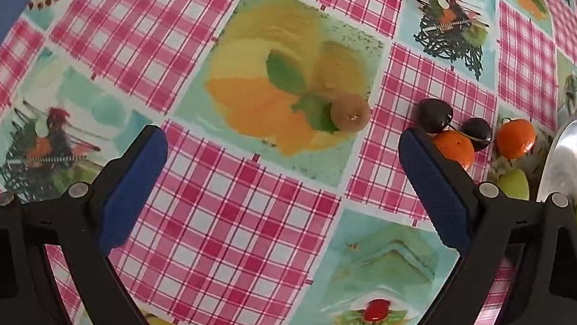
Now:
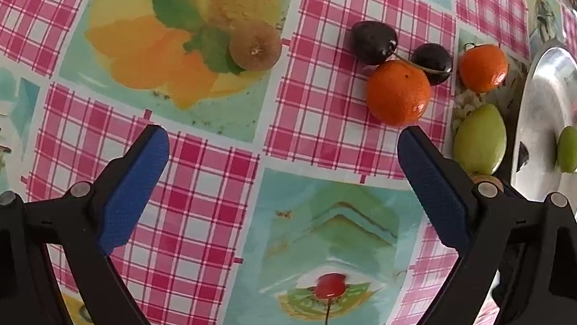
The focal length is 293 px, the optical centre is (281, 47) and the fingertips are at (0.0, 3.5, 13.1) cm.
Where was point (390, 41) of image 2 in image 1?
[448, 115]
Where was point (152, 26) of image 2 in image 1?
[265, 87]
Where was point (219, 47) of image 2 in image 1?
[318, 110]
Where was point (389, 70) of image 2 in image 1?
[445, 138]
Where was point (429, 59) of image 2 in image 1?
[474, 131]
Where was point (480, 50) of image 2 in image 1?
[514, 124]
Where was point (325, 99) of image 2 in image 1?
[394, 158]
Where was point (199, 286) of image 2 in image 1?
[270, 302]
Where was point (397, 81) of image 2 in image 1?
[451, 147]
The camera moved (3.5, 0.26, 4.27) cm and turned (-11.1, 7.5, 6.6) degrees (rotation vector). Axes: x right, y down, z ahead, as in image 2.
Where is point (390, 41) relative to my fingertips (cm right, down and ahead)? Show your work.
Match in image 1: (448, 115)
Lens distortion: too large to triangulate
Estimated depth ≈ 15.4 cm
Right of the camera ≈ 6.1 cm
Down from the camera ≈ -0.3 cm
Offset = (right, down, depth) - fingertips = (6.1, -0.3, 15.4) - (0.0, 3.5, 13.1) = (6.1, -3.8, 2.3) cm
Between the fingers? no
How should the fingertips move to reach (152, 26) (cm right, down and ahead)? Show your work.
Match in image 1: (265, 87)
Lens distortion: too large to triangulate
Estimated depth ≈ 14.6 cm
Right of the camera ≈ -6.9 cm
Down from the camera ≈ -1.1 cm
Offset = (right, down, depth) - fingertips = (-6.9, -1.1, 14.6) - (0.0, 3.5, 13.1) = (-6.9, -4.6, 1.5) cm
Between the fingers? no
